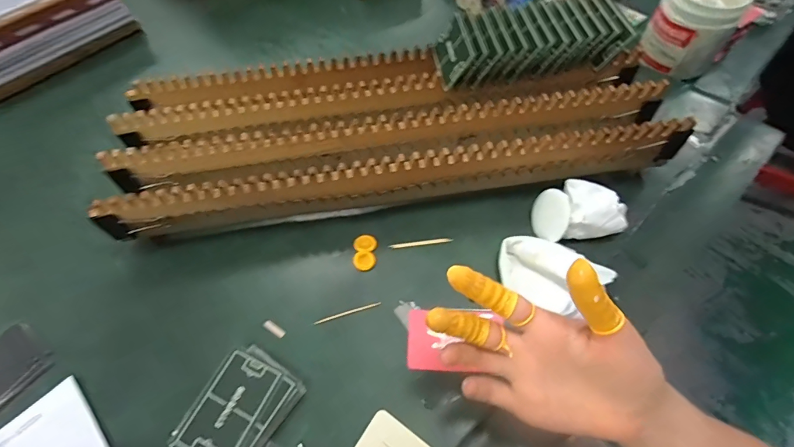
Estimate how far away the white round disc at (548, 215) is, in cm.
39.3
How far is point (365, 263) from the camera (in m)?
0.401
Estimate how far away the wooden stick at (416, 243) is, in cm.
41.3
